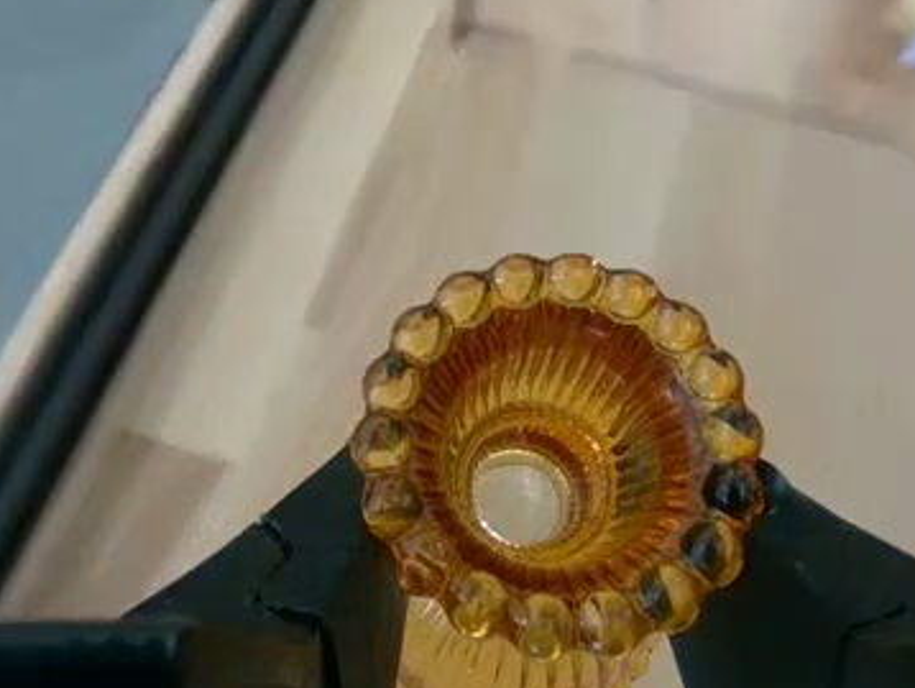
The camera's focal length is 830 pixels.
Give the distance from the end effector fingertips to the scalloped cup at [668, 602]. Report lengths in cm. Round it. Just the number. 4
